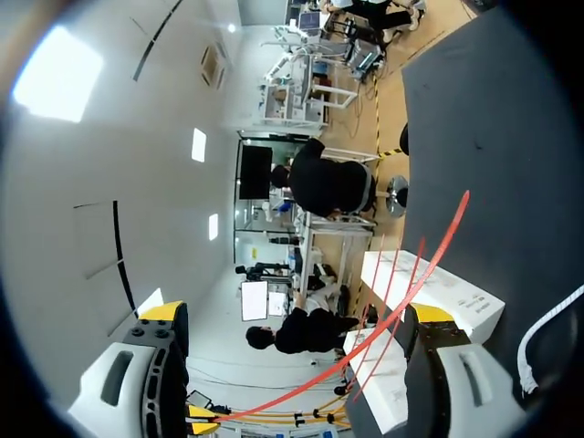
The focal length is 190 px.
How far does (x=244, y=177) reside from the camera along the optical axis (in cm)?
203.2

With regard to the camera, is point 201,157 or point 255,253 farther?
point 255,253

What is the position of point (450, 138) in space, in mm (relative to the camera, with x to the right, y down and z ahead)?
(280, -155, 241)

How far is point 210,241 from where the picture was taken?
4.318 m

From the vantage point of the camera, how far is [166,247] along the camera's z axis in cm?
235.5

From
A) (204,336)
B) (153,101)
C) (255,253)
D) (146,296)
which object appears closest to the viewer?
(153,101)

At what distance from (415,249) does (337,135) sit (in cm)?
340.0

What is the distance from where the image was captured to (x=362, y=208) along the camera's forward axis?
145.1 cm

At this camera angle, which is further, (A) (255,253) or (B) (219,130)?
(A) (255,253)

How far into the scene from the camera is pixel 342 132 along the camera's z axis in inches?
116.97

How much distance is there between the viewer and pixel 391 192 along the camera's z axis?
62.50 inches

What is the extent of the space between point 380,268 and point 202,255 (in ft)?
13.742

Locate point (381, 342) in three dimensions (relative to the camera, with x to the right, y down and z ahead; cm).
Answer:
(20.1, 28.1, 35.7)

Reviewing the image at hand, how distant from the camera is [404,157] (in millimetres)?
1415

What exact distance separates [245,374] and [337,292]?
1784mm

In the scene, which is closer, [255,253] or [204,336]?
[204,336]

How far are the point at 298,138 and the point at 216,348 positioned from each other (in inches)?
225.52

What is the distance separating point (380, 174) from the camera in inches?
73.23

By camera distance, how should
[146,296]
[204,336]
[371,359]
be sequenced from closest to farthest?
[371,359] → [146,296] → [204,336]

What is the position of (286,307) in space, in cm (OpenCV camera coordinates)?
(-12.5, 109.8, 235.3)

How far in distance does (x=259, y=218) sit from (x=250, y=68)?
440.2 cm

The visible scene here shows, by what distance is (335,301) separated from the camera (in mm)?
2233

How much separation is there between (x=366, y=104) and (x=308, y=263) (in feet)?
6.902
